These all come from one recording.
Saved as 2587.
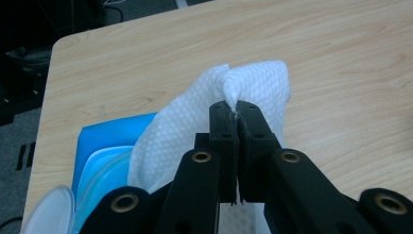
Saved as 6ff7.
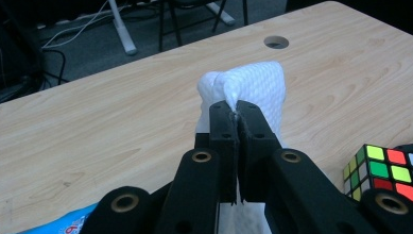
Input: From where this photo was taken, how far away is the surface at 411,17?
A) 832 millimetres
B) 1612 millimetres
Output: A
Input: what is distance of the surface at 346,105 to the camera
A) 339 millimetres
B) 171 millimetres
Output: A
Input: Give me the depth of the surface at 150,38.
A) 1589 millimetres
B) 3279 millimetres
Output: A
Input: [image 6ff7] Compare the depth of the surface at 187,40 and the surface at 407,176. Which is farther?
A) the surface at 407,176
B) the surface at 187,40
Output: B
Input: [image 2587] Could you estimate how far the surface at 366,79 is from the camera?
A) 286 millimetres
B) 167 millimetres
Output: A
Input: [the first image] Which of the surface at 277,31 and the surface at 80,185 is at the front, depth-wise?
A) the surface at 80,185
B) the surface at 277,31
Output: A
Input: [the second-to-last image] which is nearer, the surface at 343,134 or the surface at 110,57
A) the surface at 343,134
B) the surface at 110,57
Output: A
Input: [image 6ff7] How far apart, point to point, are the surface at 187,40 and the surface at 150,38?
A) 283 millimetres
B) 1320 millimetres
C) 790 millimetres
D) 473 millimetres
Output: A
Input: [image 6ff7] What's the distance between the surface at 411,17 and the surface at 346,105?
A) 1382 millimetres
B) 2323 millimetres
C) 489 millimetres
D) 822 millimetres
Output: D
